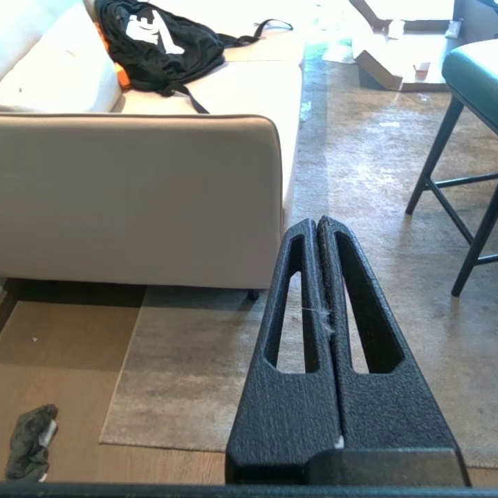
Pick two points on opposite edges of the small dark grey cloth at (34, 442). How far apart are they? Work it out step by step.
True span ~ 9.8 cm
Opposite edges: (10, 437), (49, 446)
Apparent span = sqrt((49 - 10)**2 + (446 - 437)**2) = 40 px
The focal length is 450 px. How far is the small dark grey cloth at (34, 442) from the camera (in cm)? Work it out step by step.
Distance = focal length * true span / apparent span = 450 * 9.8 / 40 = 110.2 cm
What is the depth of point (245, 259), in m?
1.121
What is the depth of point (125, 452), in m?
1.092
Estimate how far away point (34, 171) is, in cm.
94.1
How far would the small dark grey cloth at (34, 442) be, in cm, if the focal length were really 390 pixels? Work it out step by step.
Distance = focal length * true span / apparent span = 390 * 9.8 / 40 = 95.6 cm
